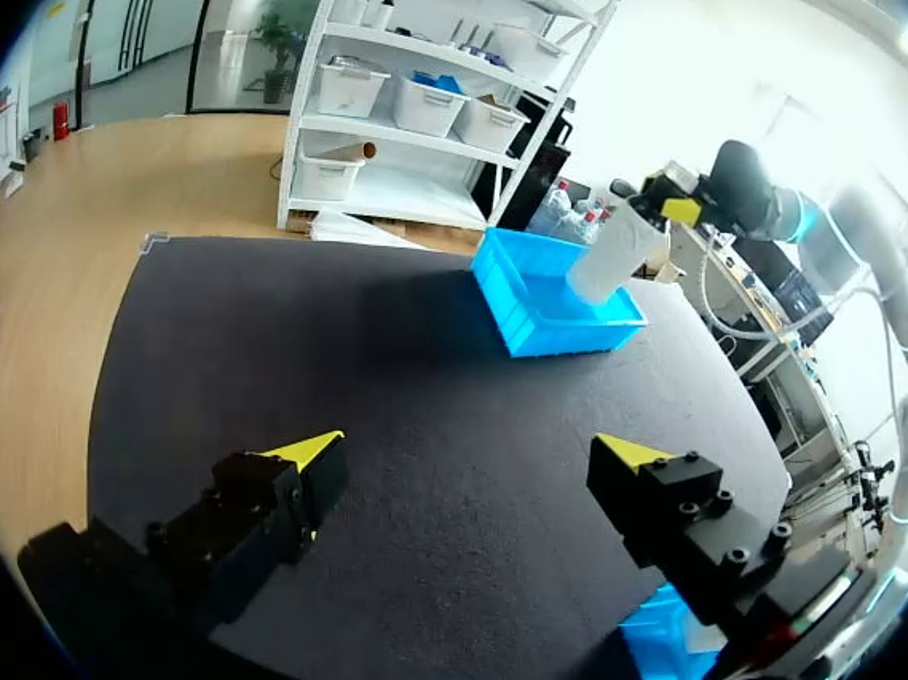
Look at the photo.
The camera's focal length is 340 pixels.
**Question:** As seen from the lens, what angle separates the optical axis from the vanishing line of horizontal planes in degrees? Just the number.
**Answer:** 46

